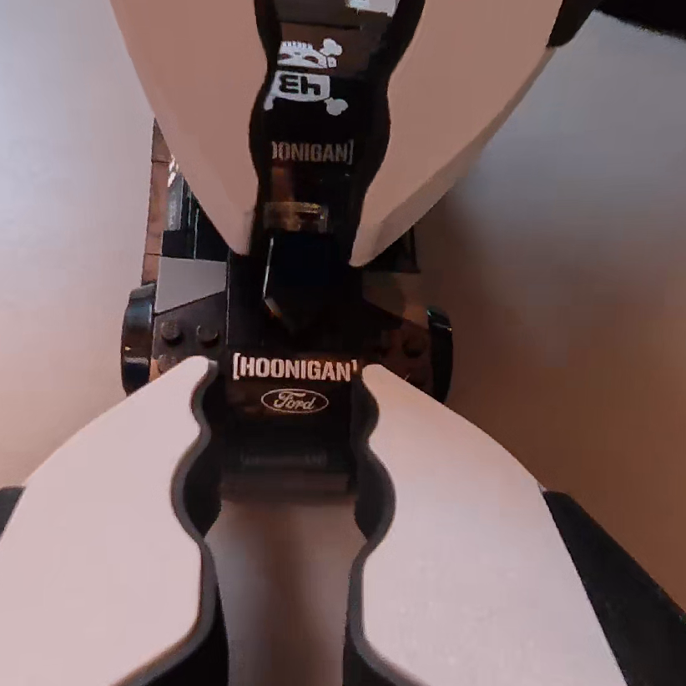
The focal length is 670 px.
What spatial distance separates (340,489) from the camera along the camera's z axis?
166mm

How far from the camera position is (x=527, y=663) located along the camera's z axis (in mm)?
68

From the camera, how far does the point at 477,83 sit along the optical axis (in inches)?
4.63

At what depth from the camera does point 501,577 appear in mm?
79

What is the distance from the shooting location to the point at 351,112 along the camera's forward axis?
168 millimetres

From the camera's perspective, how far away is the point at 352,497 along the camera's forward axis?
171mm

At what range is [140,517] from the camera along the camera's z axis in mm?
84
